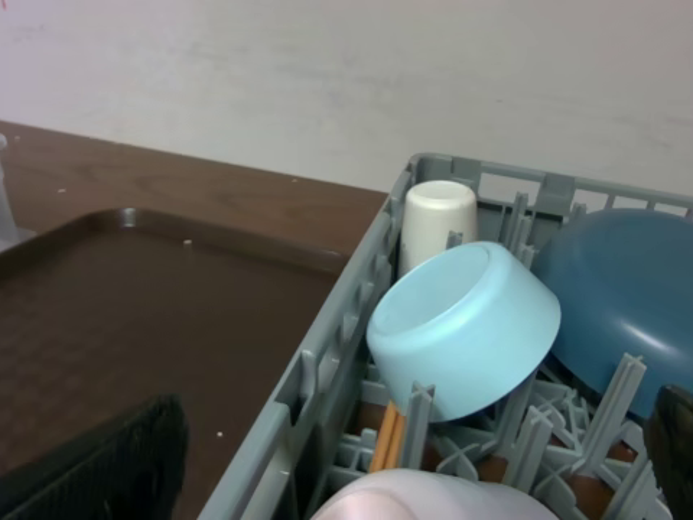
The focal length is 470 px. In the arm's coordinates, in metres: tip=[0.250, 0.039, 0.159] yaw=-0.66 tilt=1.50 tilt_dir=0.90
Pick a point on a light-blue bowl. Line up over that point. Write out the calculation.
Light-blue bowl: at (465, 318)
Spot straight below the gripper: below the picture
Error right in the picture ~ 0.033 m
Error up in the picture ~ 0.124 m
Picture right, in the arm's axes = (cos(yaw), sin(yaw)) = (cos(-0.66), sin(-0.66)) = (0.790, -0.613)
Picture up, in the arm's axes = (-sin(yaw), cos(yaw)) = (0.613, 0.790)
Move = error right * picture right + error up * picture up = 0.033 * (0.790, -0.613) + 0.124 * (0.613, 0.790) = (0.102, 0.078) m
Target = tip + move = (0.250, 0.039) + (0.102, 0.078) = (0.352, 0.117) m
Length of the move = sqrt(0.102**2 + 0.078**2) = 0.128 m
Already lined up (within 0.02 m)? 0.128 >= 0.02, so no
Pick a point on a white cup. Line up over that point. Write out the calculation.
White cup: at (439, 211)
Spot straight below the gripper: below the picture
Error right in the picture ~ 0.028 m
Error up in the picture ~ 0.265 m
Picture right, in the arm's axes = (cos(yaw), sin(yaw)) = (cos(-0.66), sin(-0.66)) = (0.790, -0.613)
Picture up, in the arm's axes = (-sin(yaw), cos(yaw)) = (0.613, 0.790)
Move = error right * picture right + error up * picture up = 0.028 * (0.790, -0.613) + 0.265 * (0.613, 0.790) = (0.185, 0.192) m
Target = tip + move = (0.250, 0.039) + (0.185, 0.192) = (0.435, 0.231) m
Length of the move = sqrt(0.185**2 + 0.192**2) = 0.267 m
Already lined up (within 0.02 m)? 0.267 >= 0.02, so no
